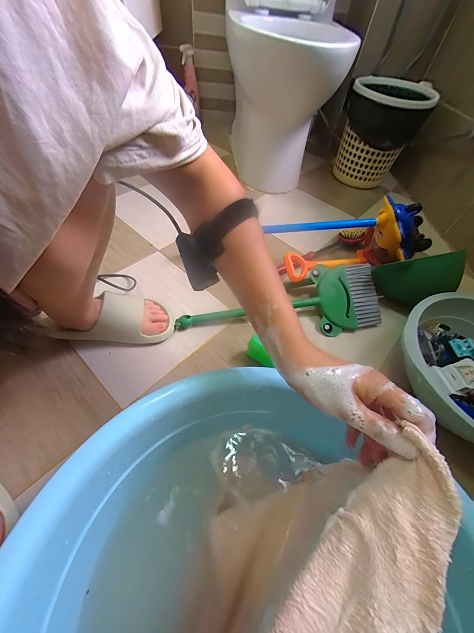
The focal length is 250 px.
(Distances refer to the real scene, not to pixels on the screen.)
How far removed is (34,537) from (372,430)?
0.31 metres

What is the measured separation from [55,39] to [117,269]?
21.49 inches

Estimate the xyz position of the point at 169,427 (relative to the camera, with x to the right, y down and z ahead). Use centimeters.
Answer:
(-8.3, 13.5, 30.6)

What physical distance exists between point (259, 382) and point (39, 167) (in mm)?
275

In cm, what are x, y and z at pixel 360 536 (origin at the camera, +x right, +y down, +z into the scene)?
(8.6, 15.2, 17.3)

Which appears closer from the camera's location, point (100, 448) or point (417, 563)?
point (417, 563)

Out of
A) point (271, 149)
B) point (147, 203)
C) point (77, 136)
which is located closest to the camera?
point (77, 136)

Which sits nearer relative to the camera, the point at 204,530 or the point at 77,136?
the point at 77,136

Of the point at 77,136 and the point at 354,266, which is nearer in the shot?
the point at 77,136

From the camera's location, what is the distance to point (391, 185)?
3.163ft

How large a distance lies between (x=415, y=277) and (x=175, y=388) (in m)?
0.59

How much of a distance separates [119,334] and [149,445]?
0.851 ft

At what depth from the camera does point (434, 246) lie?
819 millimetres

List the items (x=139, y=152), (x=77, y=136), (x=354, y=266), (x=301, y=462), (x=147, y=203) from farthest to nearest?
(x=147, y=203) → (x=354, y=266) → (x=301, y=462) → (x=139, y=152) → (x=77, y=136)

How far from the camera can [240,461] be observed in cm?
35.2

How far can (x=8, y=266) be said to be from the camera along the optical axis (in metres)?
0.18

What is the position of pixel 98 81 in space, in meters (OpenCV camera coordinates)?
(-0.078, -0.133, 0.142)

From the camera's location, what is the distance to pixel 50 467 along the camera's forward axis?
38.3 centimetres

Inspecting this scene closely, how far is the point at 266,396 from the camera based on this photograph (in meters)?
0.32

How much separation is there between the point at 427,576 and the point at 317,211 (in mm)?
982

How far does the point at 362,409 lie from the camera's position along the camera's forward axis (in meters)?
0.20

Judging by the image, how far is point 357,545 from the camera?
6.77 inches

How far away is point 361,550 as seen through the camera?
0.555 ft
